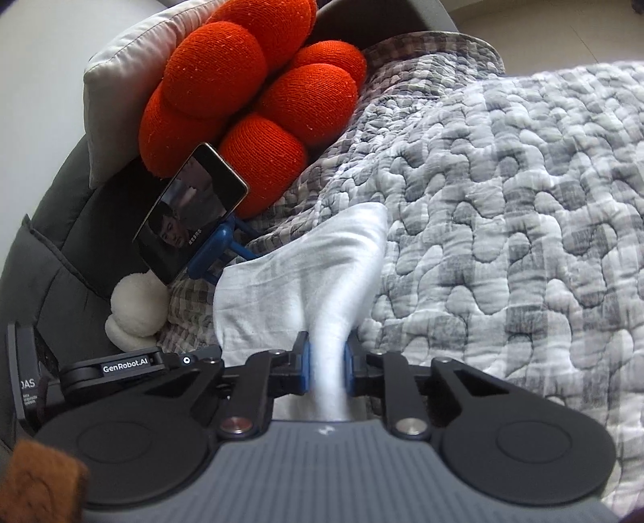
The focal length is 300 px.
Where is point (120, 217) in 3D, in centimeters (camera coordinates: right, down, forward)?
(-43.3, -10.7, 52.5)

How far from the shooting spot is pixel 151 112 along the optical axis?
0.29 metres

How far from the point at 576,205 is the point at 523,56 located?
1214 millimetres

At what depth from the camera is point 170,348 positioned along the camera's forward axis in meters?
0.41

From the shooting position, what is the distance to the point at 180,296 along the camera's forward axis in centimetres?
40.6

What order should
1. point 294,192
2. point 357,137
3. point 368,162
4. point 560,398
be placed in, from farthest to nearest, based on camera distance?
point 294,192, point 357,137, point 368,162, point 560,398

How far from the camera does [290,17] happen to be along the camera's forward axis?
26.4cm

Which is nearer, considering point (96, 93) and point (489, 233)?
point (489, 233)

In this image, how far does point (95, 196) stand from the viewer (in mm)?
513

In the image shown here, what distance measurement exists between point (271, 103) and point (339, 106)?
0.08 m

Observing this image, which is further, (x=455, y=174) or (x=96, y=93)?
(x=96, y=93)

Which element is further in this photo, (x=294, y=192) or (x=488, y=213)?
(x=294, y=192)

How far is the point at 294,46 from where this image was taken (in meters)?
0.31

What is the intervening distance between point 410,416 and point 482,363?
0.07 metres

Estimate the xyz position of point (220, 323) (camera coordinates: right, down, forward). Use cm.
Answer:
(-9.2, 5.0, 25.3)

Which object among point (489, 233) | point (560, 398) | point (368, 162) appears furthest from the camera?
point (368, 162)

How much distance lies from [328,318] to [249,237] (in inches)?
9.80

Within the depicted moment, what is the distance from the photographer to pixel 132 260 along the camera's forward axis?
533 millimetres

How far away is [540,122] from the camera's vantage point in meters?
0.14

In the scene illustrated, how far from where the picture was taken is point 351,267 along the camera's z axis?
6.36 inches

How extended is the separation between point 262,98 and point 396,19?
0.25 metres

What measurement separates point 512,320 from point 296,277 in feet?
0.44

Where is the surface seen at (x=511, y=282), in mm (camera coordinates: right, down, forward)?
(85, 7, 116)
